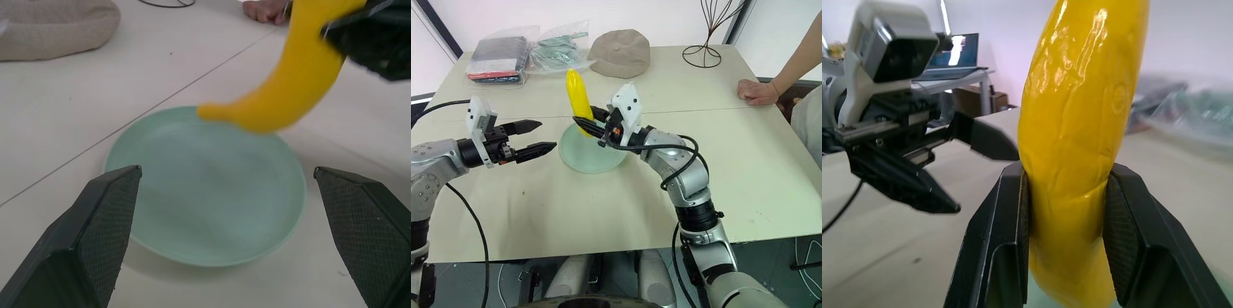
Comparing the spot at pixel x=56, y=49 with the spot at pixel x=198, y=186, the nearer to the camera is the spot at pixel x=198, y=186.
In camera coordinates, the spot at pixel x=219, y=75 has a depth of 0.429 m.
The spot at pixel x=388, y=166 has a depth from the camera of 0.316 m.
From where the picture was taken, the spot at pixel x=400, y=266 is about 0.060 m away.
